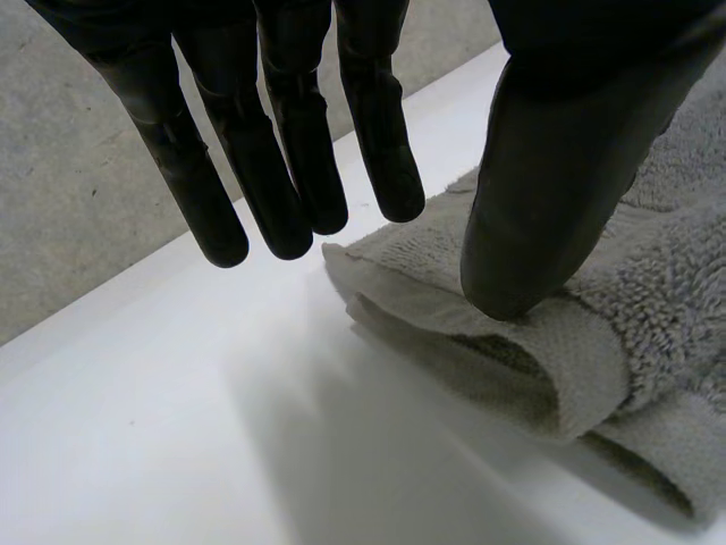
Pixel (119, 265) is at a depth of 58.0 cm.
From the viewpoint of this photo, pixel (19, 223) is 51.8 cm away.
Comparing pixel (138, 420) with pixel (107, 337), the object at greater depth is pixel (107, 337).
